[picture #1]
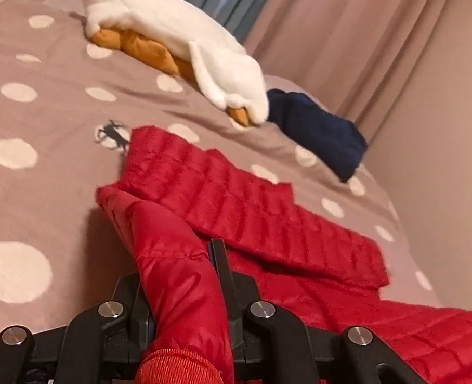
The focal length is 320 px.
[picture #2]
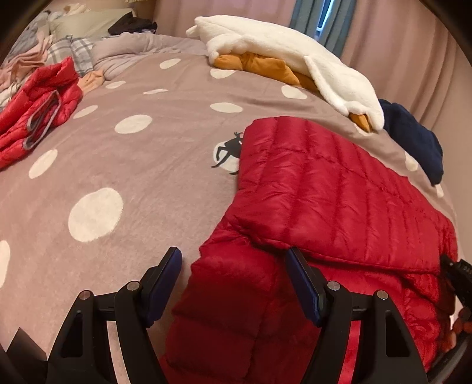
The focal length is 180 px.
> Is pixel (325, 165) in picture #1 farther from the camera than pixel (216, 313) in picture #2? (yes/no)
yes
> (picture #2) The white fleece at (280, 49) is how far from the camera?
roughly 33.9 cm
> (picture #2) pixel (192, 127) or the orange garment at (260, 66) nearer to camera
pixel (192, 127)
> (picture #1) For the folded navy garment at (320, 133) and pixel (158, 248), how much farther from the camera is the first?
roughly 73.7 cm
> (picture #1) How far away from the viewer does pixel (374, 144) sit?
roughly 169.9 cm
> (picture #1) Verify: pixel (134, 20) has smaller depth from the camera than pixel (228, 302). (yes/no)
no
